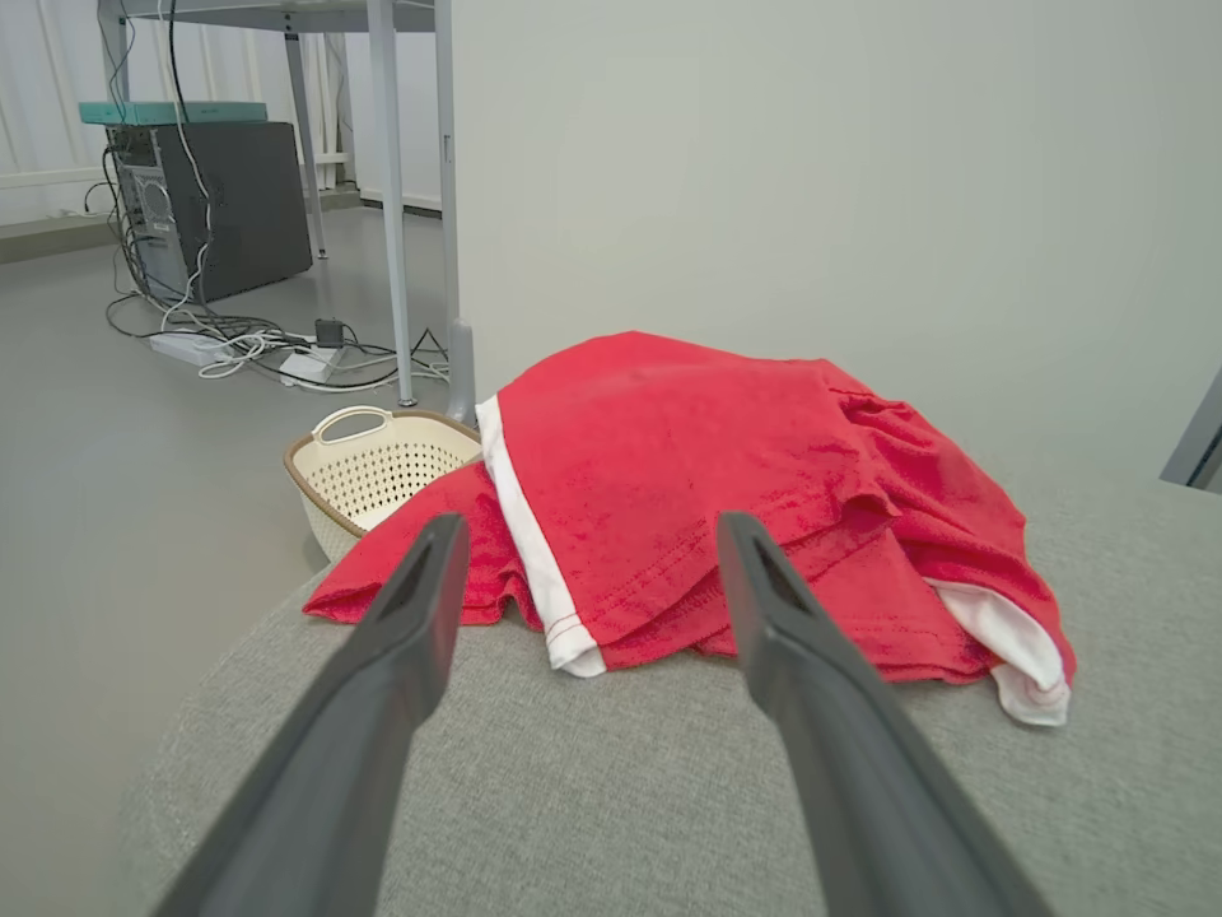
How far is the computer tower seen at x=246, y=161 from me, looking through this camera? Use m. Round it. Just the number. 1.48
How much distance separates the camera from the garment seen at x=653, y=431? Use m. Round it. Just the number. 0.28
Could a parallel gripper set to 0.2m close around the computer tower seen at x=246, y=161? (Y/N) N
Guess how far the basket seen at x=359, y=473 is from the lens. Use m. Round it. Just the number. 0.89
